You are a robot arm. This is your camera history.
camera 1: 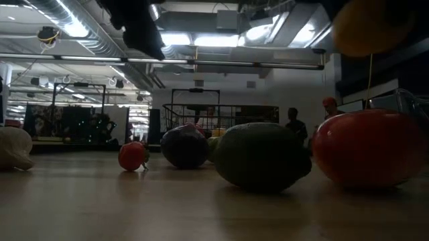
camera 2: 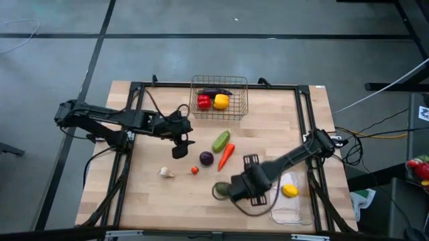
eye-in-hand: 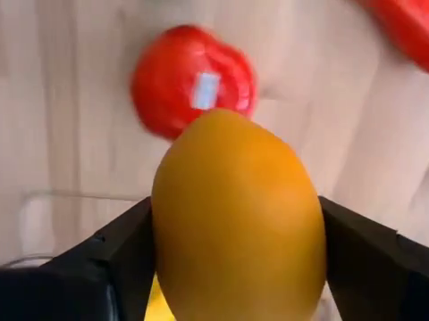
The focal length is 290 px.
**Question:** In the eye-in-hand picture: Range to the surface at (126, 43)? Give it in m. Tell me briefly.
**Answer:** About 0.203m from the camera.

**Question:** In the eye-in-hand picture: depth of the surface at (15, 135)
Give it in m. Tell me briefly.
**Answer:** 0.216m, roughly.

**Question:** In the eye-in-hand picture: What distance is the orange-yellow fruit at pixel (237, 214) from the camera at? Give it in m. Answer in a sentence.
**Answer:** I'd estimate 0.075m.

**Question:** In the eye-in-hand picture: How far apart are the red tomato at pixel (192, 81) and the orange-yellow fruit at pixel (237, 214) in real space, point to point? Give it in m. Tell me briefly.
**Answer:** Around 0.105m, point to point.

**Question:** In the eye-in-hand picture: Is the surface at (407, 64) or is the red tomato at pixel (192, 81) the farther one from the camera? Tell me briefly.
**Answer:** The surface at (407, 64).

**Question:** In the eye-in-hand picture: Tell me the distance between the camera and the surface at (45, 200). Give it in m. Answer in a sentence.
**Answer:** It's roughly 0.242m from the lens.

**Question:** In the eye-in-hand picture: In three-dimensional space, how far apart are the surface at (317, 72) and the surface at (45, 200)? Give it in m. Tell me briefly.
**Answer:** Just about 0.248m.

